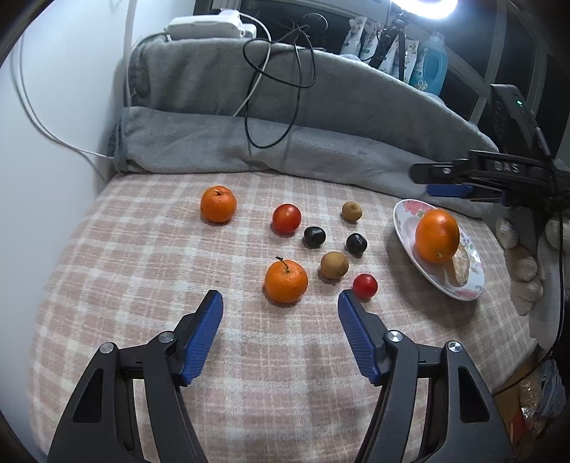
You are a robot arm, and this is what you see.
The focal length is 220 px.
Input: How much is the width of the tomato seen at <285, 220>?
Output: From the image, the width of the tomato seen at <285, 220> is estimated at 3.1 centimetres.
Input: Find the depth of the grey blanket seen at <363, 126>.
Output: The distance from the camera to the grey blanket is 32.1 centimetres.
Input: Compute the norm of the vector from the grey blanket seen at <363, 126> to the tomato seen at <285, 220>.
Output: Taking depth into account, the grey blanket seen at <363, 126> and the tomato seen at <285, 220> are 23.6 centimetres apart.
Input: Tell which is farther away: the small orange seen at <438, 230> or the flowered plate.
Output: Comparing the small orange seen at <438, 230> with the flowered plate, the object at greater depth is the flowered plate.
